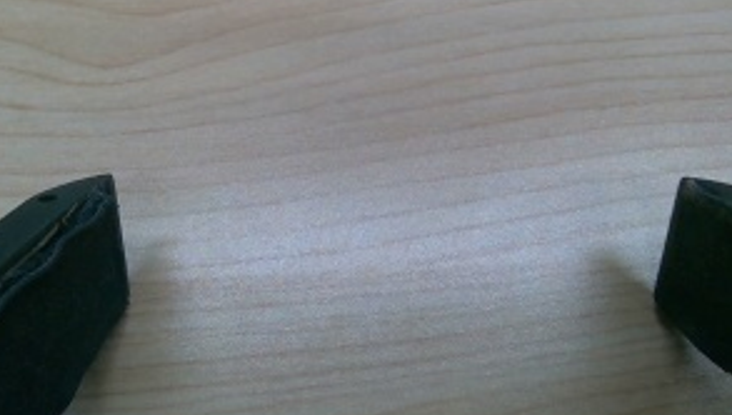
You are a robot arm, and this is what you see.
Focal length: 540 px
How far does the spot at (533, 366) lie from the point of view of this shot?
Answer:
5 inches
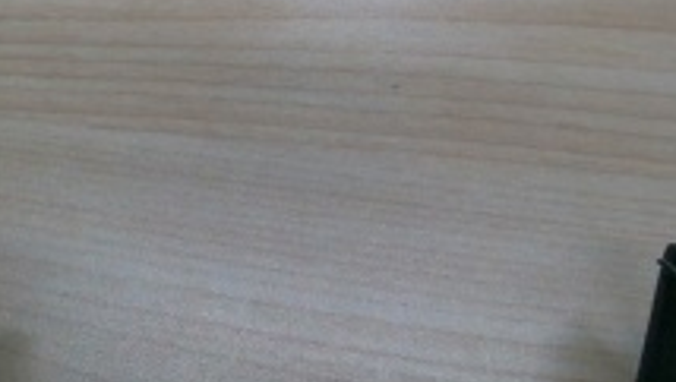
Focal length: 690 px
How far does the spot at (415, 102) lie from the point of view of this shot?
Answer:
5 inches
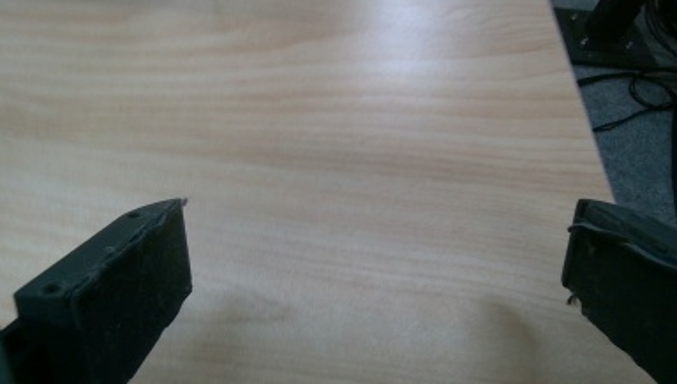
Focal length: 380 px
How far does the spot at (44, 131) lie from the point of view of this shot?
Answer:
6 inches
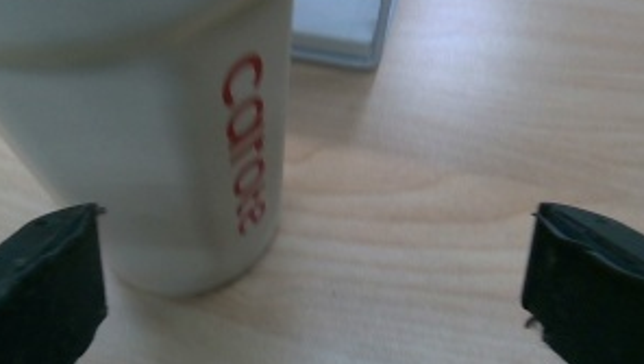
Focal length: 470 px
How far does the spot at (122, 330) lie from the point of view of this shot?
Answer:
6 inches
